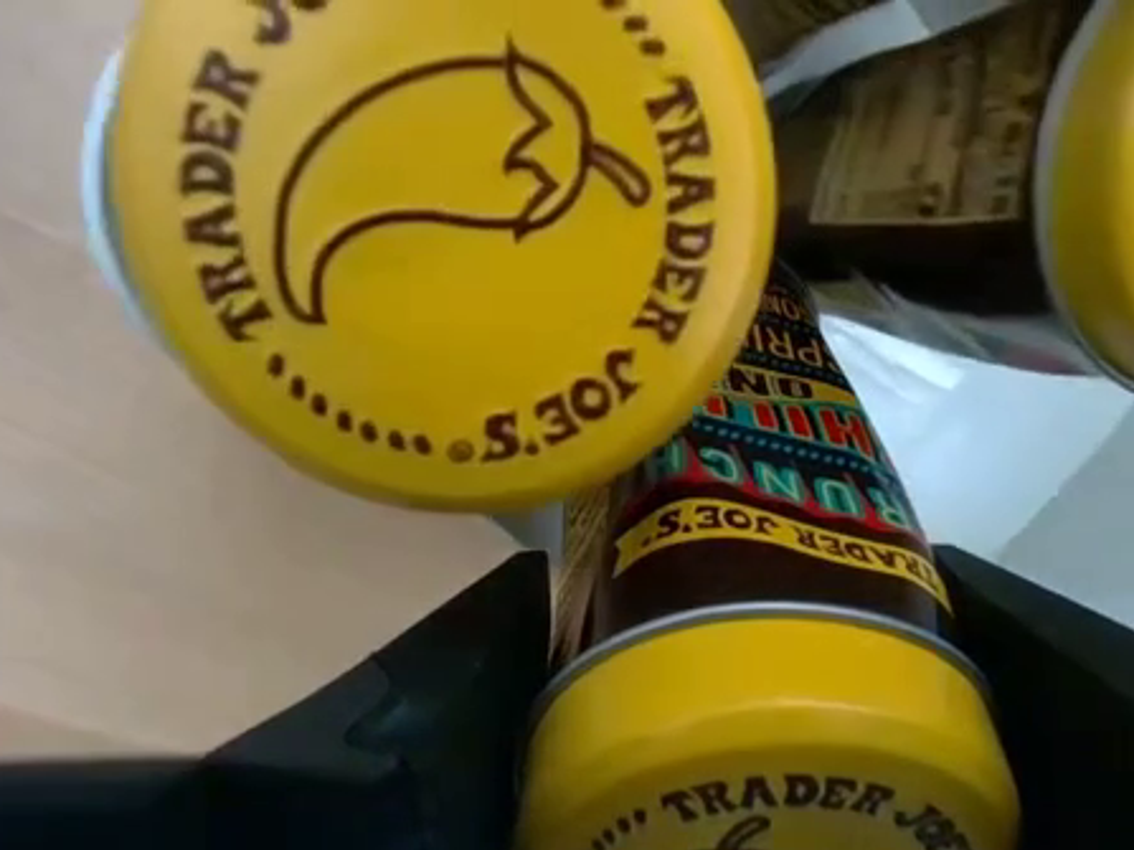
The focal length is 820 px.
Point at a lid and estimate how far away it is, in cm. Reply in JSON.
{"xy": [445, 199], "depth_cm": 5.9}
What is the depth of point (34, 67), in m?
0.144
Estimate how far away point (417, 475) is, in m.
0.065
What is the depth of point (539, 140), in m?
0.058
